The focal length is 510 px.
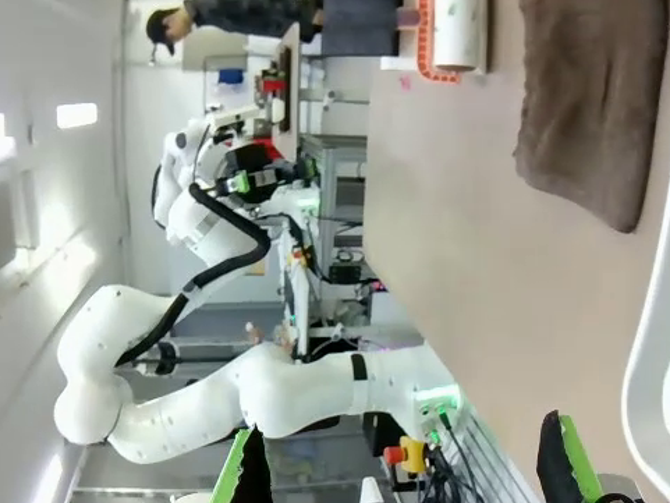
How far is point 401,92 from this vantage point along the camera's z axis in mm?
750

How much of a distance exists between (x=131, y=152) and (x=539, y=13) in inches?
214.19

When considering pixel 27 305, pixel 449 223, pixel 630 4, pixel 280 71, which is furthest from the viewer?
pixel 27 305

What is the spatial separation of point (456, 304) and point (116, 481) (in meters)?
3.182

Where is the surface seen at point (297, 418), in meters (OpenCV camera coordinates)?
(-0.062, 0.285, 0.833)

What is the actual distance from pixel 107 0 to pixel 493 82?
5747 mm

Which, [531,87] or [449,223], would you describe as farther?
[449,223]

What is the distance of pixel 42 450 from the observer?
2.851 meters

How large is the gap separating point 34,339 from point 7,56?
1.997m

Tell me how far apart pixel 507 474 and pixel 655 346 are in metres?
0.504

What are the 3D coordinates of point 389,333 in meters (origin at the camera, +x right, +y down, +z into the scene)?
(0.259, 0.384, 2.364)

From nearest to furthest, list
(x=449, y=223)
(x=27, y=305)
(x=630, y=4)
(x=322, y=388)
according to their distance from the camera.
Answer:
(x=630, y=4) → (x=449, y=223) → (x=322, y=388) → (x=27, y=305)

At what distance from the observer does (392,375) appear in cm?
86.3

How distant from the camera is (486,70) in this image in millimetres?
490

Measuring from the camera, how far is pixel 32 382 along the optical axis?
291.1cm

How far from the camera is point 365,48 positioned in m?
0.505

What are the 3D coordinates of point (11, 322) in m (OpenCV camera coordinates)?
(-2.102, 0.438, 2.826)

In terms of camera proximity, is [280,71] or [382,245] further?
[280,71]

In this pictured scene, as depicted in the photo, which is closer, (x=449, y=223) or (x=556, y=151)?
(x=556, y=151)

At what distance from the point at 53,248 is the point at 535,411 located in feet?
13.175

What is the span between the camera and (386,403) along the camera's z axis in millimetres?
862

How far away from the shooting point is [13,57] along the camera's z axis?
110.98 inches

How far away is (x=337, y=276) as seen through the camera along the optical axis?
2380 mm
